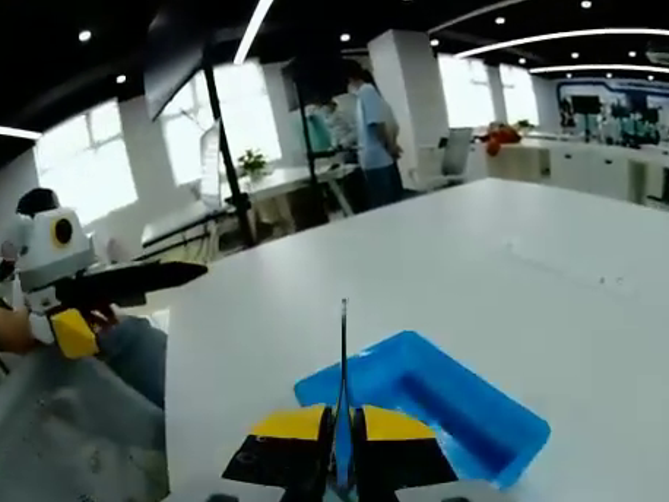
How far do you reckon the container at (453, 409) is from point (393, 183)? Answer in m.
Answer: ~2.011 m.
What depth would a depth sensor at the camera report for the container at (453, 409)? Answer in m.
Answer: ~0.224 m.
Report the depth value at point (383, 222). Answer in m.
Answer: ~0.785 m.
Camera distance of point (183, 362)? Answer in m.
Answer: ~0.369 m.
